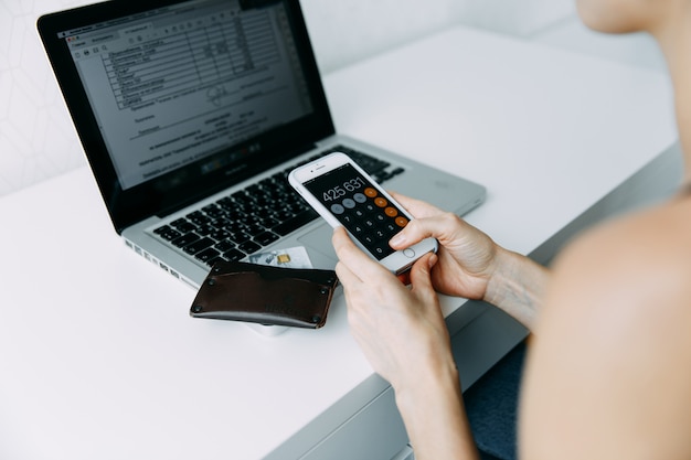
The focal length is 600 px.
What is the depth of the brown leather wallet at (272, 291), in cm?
51.2
